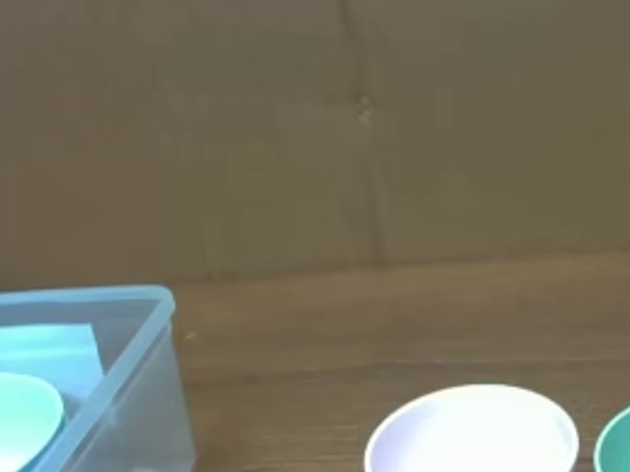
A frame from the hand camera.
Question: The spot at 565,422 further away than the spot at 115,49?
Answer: No.

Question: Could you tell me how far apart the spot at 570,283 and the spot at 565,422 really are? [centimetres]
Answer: 30.0 centimeters.

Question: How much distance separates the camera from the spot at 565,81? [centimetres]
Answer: 55.4 centimeters.

